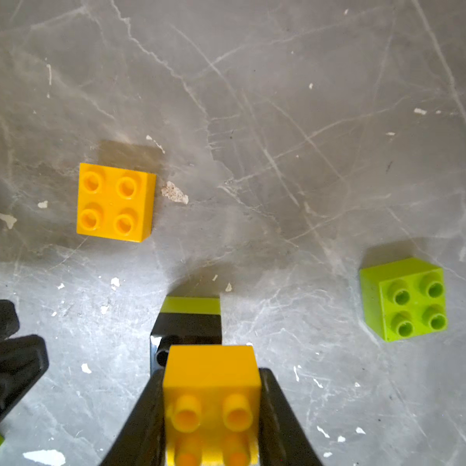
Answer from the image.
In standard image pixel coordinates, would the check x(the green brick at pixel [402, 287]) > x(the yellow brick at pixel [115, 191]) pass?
yes
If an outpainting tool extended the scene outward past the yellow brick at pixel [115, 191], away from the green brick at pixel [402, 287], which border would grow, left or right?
left
